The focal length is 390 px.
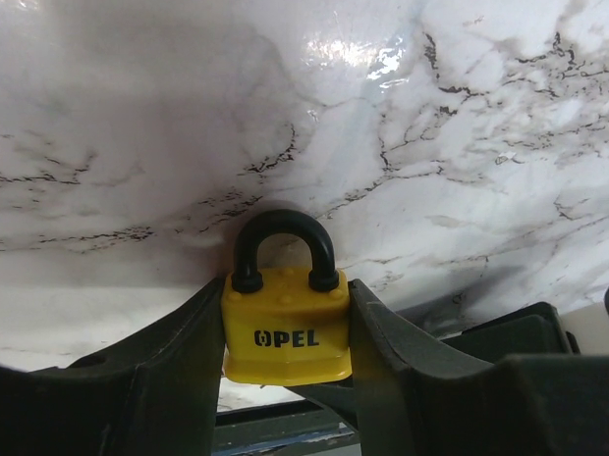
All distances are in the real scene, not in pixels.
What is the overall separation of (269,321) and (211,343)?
2.2cm

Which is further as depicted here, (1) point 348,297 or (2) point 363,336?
(1) point 348,297

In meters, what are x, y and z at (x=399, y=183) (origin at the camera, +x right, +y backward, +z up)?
(0.033, -0.134, 0.015)

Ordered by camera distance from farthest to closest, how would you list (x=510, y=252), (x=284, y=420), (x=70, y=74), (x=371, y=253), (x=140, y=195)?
1. (x=284, y=420)
2. (x=510, y=252)
3. (x=371, y=253)
4. (x=140, y=195)
5. (x=70, y=74)

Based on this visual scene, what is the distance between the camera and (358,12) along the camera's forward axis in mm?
88

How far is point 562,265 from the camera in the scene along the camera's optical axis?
0.713 feet

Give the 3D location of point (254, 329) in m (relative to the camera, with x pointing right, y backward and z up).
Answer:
(-0.017, -0.127, -0.034)

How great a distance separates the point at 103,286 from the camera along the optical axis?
0.134 m

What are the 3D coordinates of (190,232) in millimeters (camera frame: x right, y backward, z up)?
(-37, -126, -2)

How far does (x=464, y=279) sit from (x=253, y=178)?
13.6 cm

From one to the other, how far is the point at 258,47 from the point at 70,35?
1.51 inches

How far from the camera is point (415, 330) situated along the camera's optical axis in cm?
8.9

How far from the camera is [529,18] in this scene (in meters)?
0.100

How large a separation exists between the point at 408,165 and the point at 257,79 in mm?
59

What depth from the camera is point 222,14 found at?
8.1 centimetres

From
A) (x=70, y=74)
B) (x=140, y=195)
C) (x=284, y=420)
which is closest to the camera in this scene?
(x=70, y=74)

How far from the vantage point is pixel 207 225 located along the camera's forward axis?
0.410ft

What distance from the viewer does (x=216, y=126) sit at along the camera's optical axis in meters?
0.100

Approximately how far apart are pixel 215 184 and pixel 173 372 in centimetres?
5.5

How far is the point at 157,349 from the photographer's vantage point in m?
0.078

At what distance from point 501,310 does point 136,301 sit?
0.711 ft

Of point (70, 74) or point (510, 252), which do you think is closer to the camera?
point (70, 74)

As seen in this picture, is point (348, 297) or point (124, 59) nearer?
point (124, 59)
